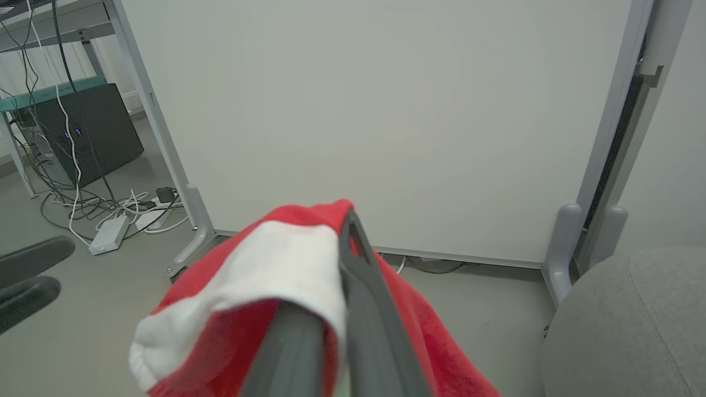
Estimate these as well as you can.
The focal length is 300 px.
Prompt: Check which of point column 280, row 197 and point column 96, row 167 is farther from the camera.
Response: The farther one is point column 96, row 167.

Prompt: Check which of point column 45, row 232 and point column 66, row 143 is farther from the camera.
Response: The farther one is point column 66, row 143.

Prompt: Check which of point column 205, row 131 and point column 181, row 24 is farther from the camera.
Response: The farther one is point column 205, row 131.

Prompt: Tell me the distance between the camera and point column 91, row 227. (Unit: mm) Roughly is fine.
Response: 1148mm or so.

Prompt: Find the real distance, not the image one, between point column 280, row 197 and point column 66, row 143. (Unit: mm) Roughly is fine.
Response: Approximately 1433mm.

Prompt: Could you tell me how far apart point column 45, row 232 and point column 205, row 131 really are (mm)? Roughly is fine.
Response: The distance is about 1052mm.

Prompt: For the log: distance between point column 96, row 167 and point column 91, row 227 (mm)? Roughly is fine.
Response: That's roughly 632mm.

